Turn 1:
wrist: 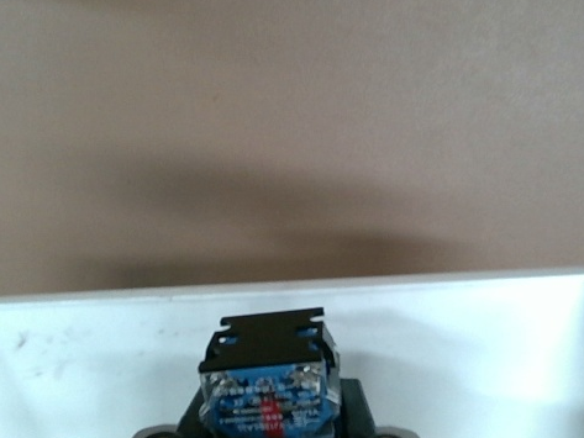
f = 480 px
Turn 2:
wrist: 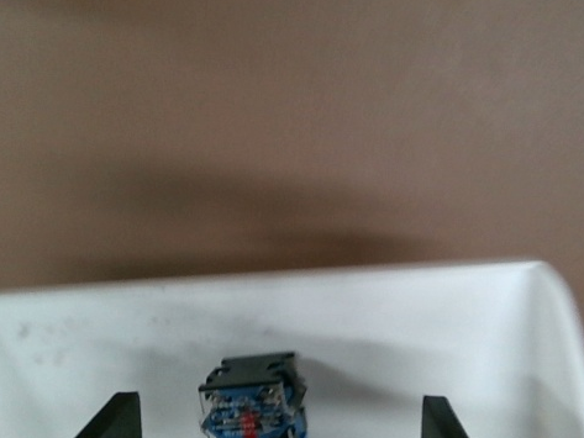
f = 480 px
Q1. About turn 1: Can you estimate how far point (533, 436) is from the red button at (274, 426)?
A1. Approx. 12.9 cm

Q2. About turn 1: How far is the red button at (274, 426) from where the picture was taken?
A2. Approx. 12.5 cm

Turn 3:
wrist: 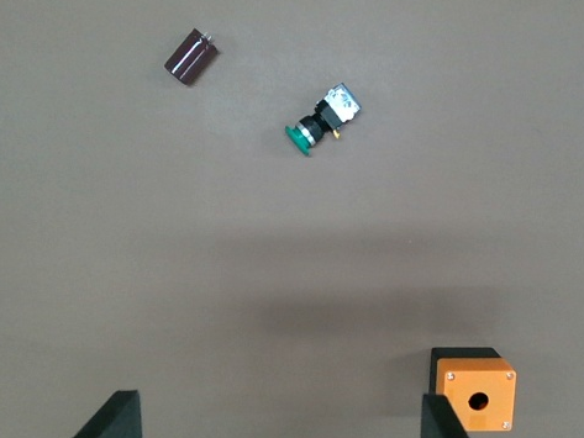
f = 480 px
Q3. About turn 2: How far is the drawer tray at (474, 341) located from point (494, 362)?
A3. Approx. 1.4 cm

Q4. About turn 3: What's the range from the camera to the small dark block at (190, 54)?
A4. Approx. 49.9 cm

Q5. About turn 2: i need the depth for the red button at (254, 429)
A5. Approx. 19.2 cm

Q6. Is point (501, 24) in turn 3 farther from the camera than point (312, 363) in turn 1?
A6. Yes

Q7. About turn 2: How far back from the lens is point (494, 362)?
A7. Approx. 20.7 cm

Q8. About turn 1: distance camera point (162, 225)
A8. Approx. 33.6 cm

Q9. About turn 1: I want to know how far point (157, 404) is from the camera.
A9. Approx. 20.9 cm

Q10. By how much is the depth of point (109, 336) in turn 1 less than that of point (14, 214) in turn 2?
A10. 16.7 cm

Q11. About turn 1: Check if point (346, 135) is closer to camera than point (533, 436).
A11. No

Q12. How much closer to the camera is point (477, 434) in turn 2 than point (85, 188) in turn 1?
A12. 12.6 cm

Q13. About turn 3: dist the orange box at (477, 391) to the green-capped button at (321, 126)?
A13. Approx. 33.0 cm

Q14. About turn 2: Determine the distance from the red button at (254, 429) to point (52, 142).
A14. Approx. 26.9 cm

